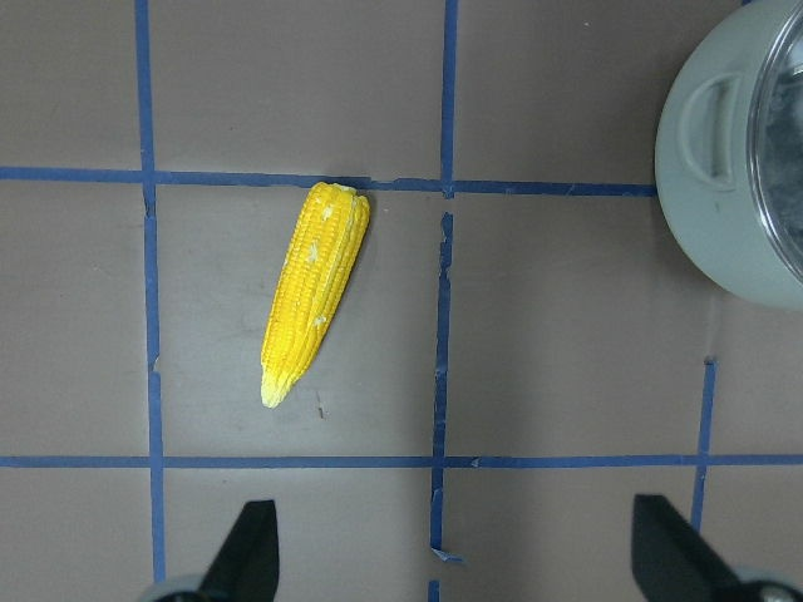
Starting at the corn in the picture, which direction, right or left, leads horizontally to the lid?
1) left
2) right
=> 2
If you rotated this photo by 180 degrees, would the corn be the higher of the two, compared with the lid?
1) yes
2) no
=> 1
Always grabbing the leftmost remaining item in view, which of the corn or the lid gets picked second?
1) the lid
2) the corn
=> 1
